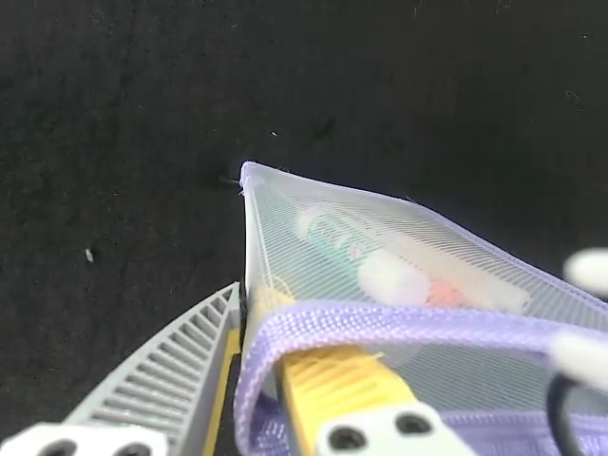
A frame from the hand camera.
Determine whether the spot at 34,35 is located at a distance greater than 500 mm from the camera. Nope
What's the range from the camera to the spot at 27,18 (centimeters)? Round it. ~27 cm
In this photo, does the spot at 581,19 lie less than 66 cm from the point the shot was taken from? Yep
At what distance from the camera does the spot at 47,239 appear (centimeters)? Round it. ~27 cm
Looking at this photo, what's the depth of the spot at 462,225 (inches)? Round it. ~12 in
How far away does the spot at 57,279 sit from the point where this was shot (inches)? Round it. ~11 in
